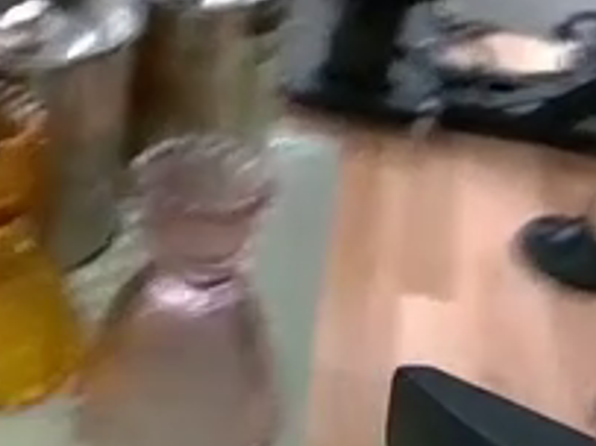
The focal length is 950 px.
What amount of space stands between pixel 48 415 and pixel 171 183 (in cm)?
9.4

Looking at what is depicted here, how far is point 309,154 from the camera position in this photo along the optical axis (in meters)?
0.453

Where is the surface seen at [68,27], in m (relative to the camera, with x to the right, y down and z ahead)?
(-0.080, -0.068, 0.326)

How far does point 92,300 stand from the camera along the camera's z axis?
346mm

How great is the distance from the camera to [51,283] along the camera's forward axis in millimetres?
304

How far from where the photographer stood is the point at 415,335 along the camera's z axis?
573 mm

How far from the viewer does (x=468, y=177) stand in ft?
2.365

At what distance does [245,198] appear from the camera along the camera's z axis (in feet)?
0.856

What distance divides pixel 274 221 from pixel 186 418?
0.136 meters

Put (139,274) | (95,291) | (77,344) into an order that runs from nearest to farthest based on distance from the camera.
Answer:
1. (139,274)
2. (77,344)
3. (95,291)

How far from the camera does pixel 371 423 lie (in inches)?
20.20

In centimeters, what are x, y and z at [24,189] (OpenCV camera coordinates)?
(-8.2, -1.0, 28.0)

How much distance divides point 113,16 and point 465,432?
0.888 ft

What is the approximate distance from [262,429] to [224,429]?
1.5cm

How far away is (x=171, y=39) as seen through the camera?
0.354 meters

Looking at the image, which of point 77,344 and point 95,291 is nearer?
point 77,344

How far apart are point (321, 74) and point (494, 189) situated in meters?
0.157

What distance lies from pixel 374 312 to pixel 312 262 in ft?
0.659

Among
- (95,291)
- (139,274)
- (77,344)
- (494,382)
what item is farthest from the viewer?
(494,382)

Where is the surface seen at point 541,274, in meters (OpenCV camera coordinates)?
(0.146, 0.033, 0.641)

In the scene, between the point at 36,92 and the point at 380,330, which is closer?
the point at 36,92

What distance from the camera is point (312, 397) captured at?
519 millimetres
